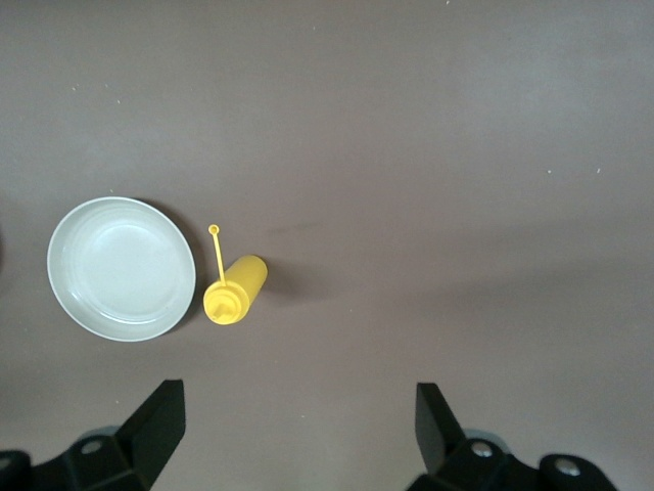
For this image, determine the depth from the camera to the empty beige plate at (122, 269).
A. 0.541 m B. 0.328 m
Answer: A. 0.541 m
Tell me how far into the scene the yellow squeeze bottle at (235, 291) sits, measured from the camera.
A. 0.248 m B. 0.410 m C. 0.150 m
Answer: B. 0.410 m
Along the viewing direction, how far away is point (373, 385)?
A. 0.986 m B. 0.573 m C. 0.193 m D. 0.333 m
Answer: B. 0.573 m
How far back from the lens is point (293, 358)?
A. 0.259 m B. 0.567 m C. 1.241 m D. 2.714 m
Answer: B. 0.567 m
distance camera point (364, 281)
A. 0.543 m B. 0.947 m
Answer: A. 0.543 m
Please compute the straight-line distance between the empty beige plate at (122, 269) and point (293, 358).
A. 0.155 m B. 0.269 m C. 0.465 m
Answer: B. 0.269 m
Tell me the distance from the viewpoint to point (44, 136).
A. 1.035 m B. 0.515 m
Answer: B. 0.515 m
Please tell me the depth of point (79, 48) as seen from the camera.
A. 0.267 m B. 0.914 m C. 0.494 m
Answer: C. 0.494 m
